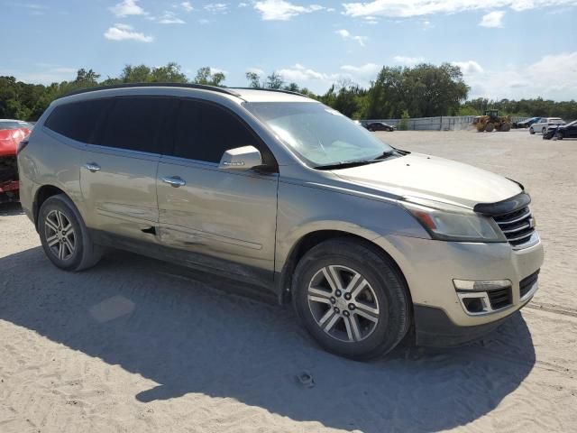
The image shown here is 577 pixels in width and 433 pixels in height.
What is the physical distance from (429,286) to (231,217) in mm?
1578

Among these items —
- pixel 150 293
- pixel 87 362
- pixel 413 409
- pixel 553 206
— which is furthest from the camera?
pixel 553 206

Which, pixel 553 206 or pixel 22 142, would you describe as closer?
pixel 22 142

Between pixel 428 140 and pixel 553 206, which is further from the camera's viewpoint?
pixel 428 140

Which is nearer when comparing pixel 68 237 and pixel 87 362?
pixel 87 362

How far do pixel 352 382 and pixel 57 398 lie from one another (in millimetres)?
1873

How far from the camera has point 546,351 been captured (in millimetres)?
3592

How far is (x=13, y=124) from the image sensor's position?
9539 millimetres

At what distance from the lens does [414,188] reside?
3281 mm

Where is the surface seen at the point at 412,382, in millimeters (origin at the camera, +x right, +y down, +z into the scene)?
(813, 1085, 3213)

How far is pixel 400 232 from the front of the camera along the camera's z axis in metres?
3.09

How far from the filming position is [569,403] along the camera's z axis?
2982mm

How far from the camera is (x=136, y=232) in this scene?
4512 millimetres

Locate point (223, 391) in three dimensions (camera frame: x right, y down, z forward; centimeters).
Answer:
(-42, 111, 312)

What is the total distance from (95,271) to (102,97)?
1.82 meters

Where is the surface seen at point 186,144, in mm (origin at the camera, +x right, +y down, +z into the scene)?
(-871, -610, 4172)

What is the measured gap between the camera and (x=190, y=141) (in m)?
4.16

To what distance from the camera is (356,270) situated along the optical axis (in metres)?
3.30

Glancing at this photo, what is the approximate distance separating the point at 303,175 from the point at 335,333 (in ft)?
3.79

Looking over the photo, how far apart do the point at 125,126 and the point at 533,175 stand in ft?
38.1

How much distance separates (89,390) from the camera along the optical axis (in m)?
3.15

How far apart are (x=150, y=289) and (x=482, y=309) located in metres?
3.08

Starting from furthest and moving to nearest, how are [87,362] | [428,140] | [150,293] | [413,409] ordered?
1. [428,140]
2. [150,293]
3. [87,362]
4. [413,409]
